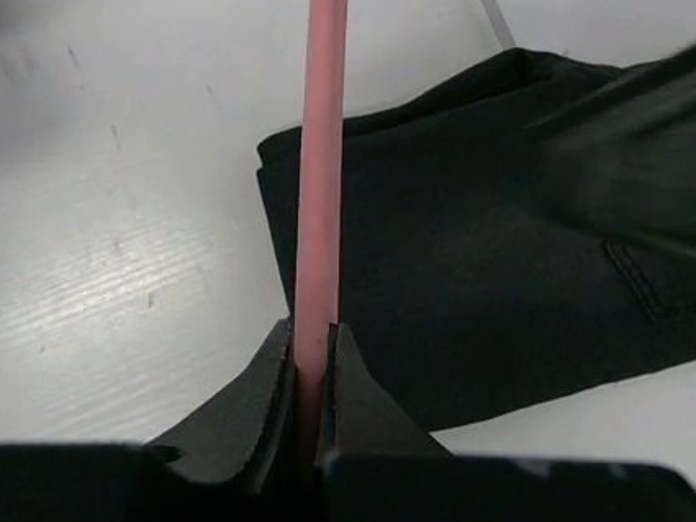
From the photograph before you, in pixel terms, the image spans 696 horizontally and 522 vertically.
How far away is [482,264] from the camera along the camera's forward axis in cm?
39.8

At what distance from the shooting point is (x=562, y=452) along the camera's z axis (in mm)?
416

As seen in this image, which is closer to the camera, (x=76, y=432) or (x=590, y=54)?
(x=76, y=432)

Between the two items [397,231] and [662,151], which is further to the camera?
[397,231]

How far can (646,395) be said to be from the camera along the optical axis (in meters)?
0.430

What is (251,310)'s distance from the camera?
0.393 m

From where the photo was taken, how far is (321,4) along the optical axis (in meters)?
0.130

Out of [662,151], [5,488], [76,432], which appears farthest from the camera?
[76,432]

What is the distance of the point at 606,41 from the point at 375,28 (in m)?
0.166

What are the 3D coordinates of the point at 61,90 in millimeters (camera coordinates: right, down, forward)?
(-174, -104, 385)

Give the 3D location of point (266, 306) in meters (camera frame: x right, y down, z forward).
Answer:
(-0.050, 0.028, 0.395)

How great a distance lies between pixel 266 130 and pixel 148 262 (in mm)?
110

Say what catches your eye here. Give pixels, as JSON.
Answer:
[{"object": "hanger", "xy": [321, 107]}]

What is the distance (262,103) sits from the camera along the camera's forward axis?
40.5 centimetres

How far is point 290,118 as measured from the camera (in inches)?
16.03

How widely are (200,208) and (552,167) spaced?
12.33 inches

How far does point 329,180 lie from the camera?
0.127 meters

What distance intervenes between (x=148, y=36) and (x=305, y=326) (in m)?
0.332
